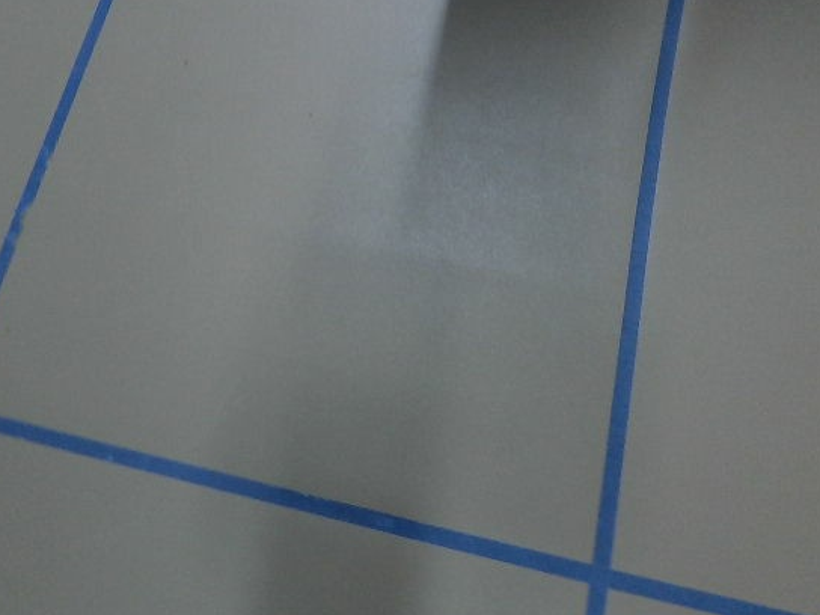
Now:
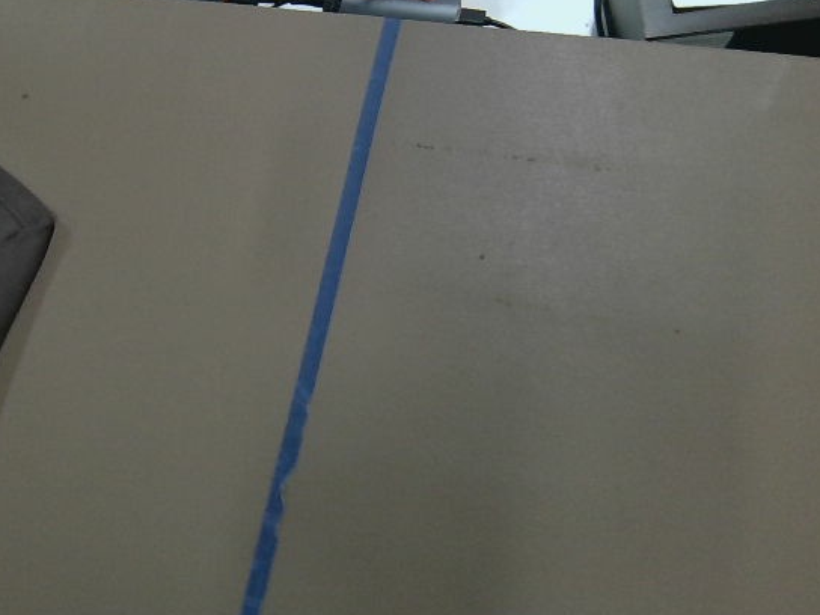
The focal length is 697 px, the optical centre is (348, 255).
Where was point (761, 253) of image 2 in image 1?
[377, 66]
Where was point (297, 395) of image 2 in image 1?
[41, 155]
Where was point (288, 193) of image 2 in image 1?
[54, 18]
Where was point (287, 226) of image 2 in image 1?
[50, 41]
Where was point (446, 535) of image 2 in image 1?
[133, 245]
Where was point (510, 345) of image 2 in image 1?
[196, 123]
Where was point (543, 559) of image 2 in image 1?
[196, 260]
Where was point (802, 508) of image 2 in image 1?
[373, 227]
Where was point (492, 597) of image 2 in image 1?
[157, 283]
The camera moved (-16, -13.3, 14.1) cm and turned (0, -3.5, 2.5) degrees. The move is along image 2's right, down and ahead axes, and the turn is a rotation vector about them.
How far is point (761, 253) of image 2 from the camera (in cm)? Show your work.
Match in image 1: (377, 66)
Lens distortion: small
With the camera's turn undone = (377, 66) rotated by (0, 3.5, -2.5) degrees = (411, 63)
Parallax in x = 411 - 761 = -350 px
Pixels from centre = 411 - 348 = 63 px
Depth = (focal length * move right - pixels from centre * move ahead) / parallax = (697 * (-16) - 63 * 14.1) / (-350) = (-11152 - 888.3) / (-350) = -12040.3 / (-350) = 34.4 cm
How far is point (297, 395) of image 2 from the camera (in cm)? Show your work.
Match in image 1: (41, 155)
Lens distortion: small
With the camera's turn undone = (41, 155) rotated by (0, 3.5, -2.5) degrees = (87, 170)
Parallax in y = 170 - 395 = -225 px
Pixels from centre = 170 - 255 = -85 px
Depth = (focal length * move down - pixels from centre * move ahead) / parallax = (697 * (-13.3) - (-85) * 14.1) / (-225) = (-9270.1 - (-1198.5)) / (-225) = -8071.6 / (-225) = 35.9 cm
